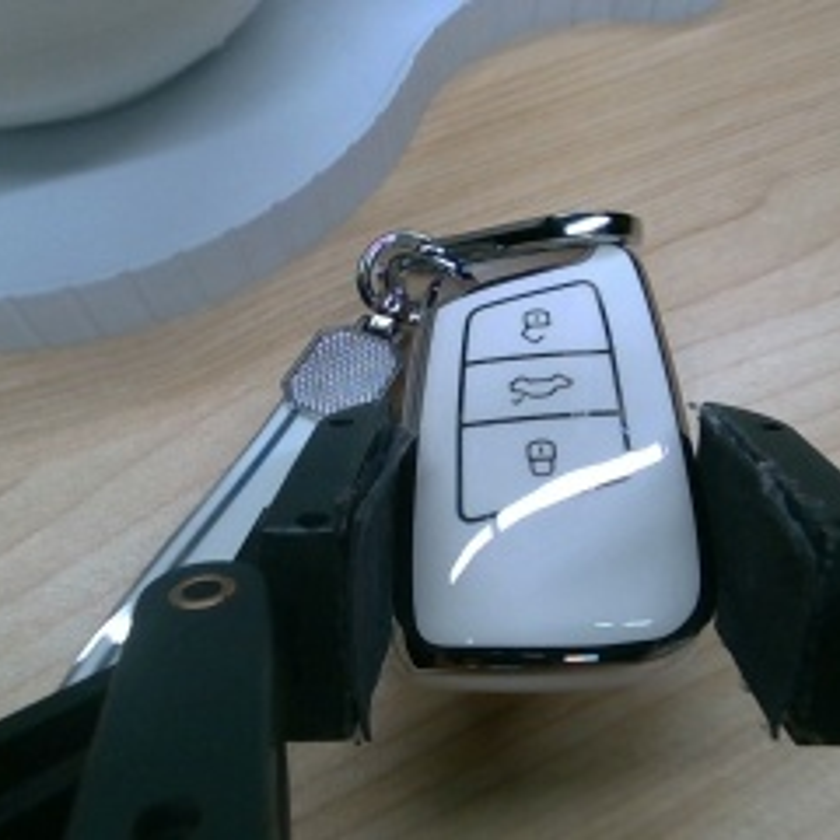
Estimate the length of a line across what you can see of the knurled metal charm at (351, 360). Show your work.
Real size ≈ 1.6 cm
Edge pixels: (314, 411), (373, 332)
Size in pixels = sqrt((373 - 314)^2 + (411 - 332)^2) = 99 px
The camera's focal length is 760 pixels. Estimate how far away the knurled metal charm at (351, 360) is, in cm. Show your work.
Depth = focal length * real size / size in pixels = 760 * 1.6 / 99 = 12.3 cm
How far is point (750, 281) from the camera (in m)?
0.152
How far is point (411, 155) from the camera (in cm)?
16.7
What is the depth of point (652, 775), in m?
0.110
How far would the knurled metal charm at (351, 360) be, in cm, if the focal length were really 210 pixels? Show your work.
Depth = focal length * real size / size in pixels = 210 * 1.6 / 99 = 3.4 cm
